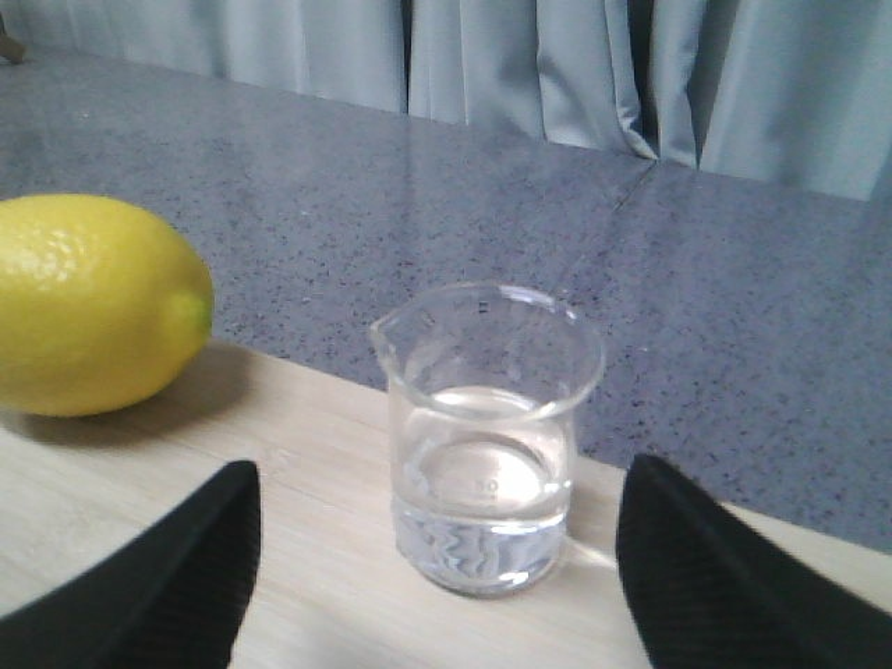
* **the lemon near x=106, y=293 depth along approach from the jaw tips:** 7.0cm
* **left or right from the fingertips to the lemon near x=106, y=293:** left
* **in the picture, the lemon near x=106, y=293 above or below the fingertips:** above
